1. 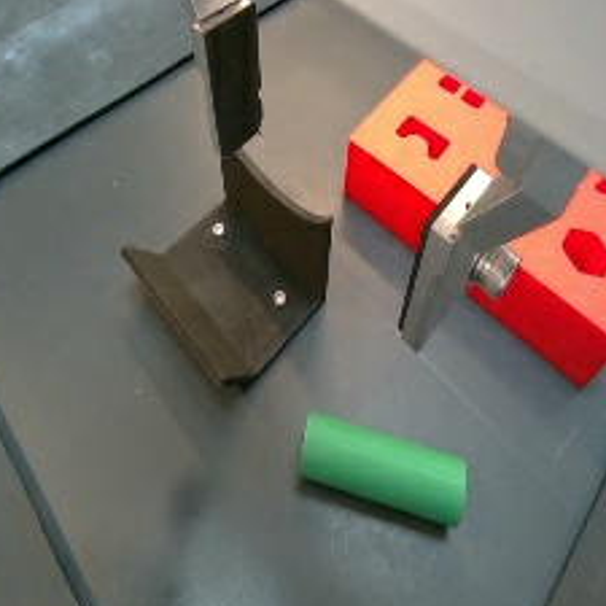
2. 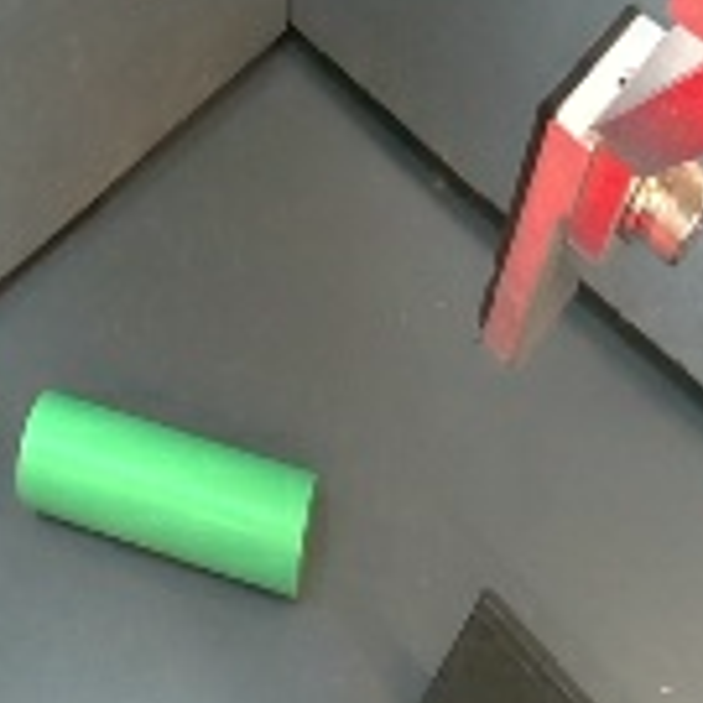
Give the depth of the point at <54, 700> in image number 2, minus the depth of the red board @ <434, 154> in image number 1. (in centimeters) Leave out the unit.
-10.2
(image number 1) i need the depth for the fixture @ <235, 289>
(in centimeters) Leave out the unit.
33.8
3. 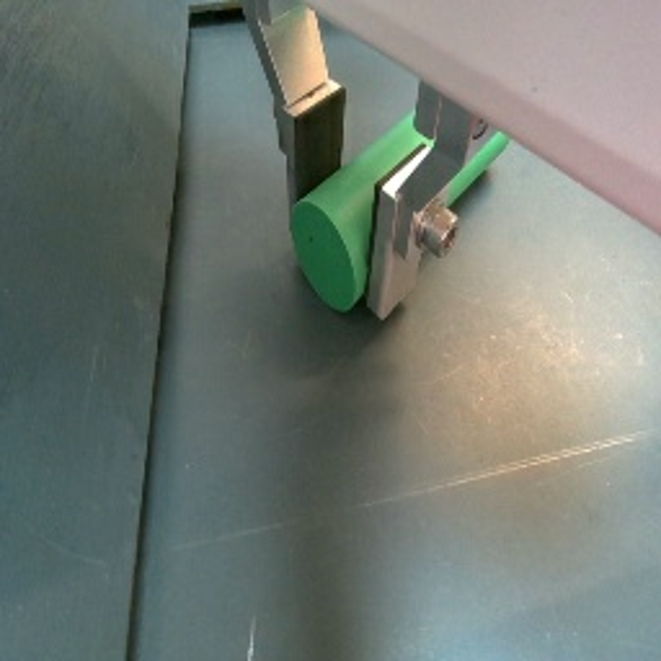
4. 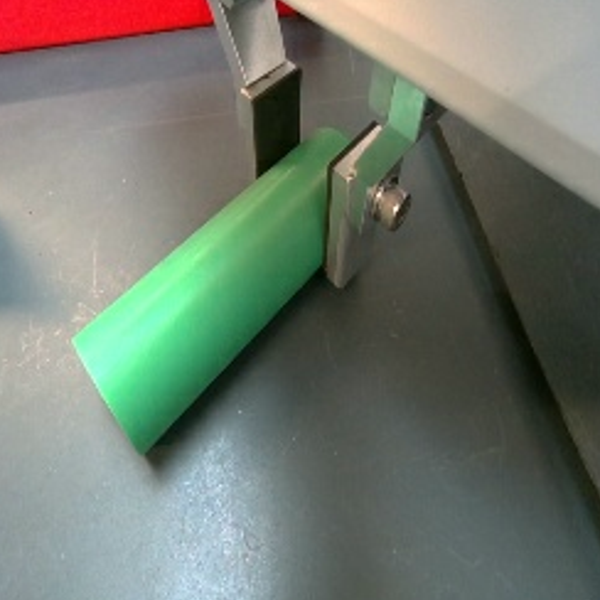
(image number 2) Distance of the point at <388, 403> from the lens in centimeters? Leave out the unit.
32.6
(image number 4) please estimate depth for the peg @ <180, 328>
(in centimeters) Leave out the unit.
11.5
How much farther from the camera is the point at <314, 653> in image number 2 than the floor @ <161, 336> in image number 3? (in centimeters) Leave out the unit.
14.0
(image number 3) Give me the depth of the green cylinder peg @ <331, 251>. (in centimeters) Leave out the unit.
13.8
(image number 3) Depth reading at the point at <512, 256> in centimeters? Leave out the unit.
16.1
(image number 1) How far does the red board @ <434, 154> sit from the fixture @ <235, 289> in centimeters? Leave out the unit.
19.6
